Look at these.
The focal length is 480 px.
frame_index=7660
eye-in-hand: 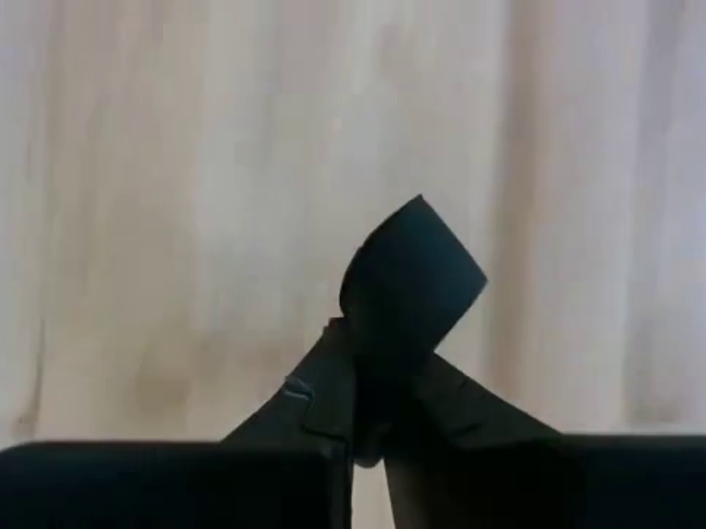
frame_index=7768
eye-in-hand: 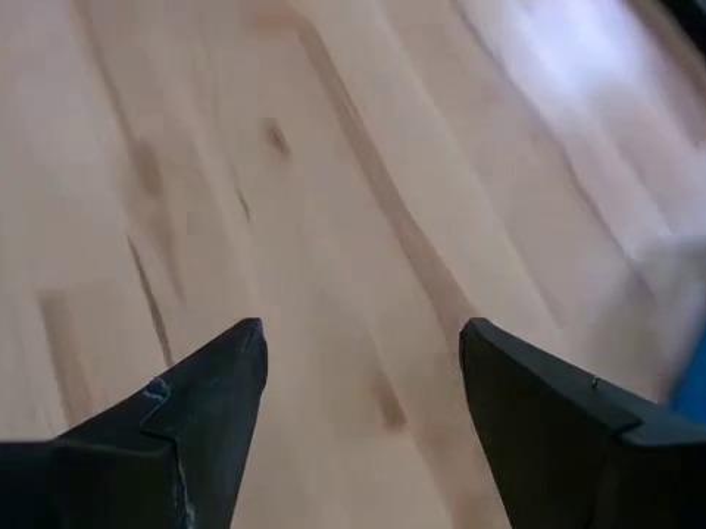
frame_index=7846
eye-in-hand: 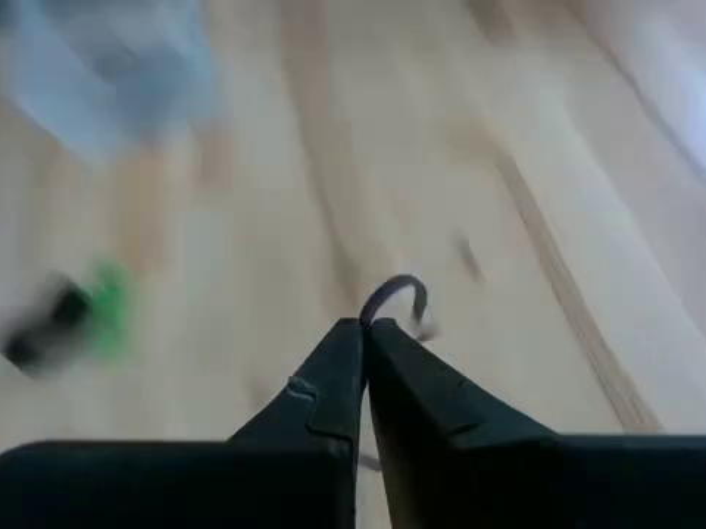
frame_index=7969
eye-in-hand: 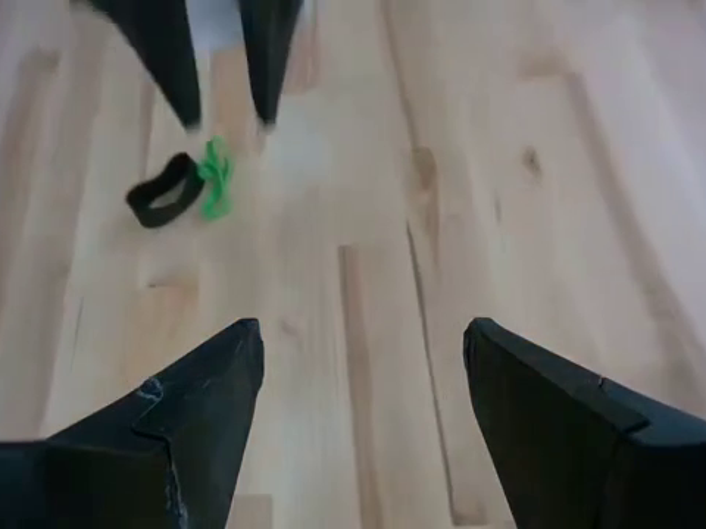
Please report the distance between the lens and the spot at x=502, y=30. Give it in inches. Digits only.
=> 13.8
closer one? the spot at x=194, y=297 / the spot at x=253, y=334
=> spot at x=253, y=334
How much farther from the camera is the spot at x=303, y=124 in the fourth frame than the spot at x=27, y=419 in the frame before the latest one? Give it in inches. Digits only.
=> 3.8
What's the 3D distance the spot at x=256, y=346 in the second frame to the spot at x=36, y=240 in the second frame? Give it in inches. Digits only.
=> 6.7
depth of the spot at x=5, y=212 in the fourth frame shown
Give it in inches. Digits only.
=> 12.8
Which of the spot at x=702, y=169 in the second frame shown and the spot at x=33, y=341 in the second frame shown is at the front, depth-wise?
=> spot at x=33, y=341 in the second frame shown
